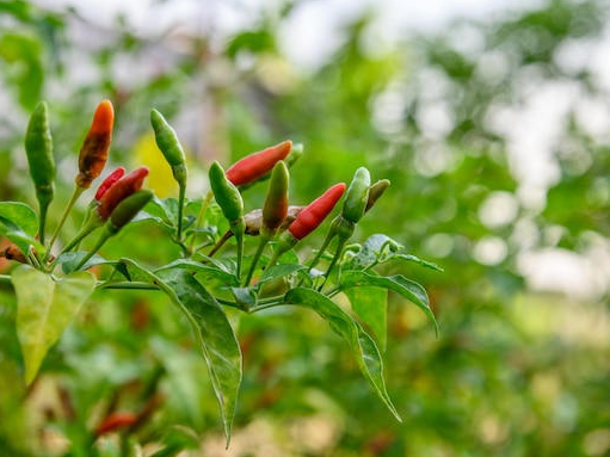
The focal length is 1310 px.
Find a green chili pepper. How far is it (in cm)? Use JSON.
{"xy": [41, 160], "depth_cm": 40.5}
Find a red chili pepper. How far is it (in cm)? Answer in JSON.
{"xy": [96, 144], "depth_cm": 42.2}
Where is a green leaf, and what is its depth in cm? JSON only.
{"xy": [204, 333], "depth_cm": 39.5}
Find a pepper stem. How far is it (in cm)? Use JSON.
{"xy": [65, 217], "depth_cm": 40.4}
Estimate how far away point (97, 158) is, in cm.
42.5
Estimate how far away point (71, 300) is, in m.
0.368
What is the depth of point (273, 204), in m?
0.413
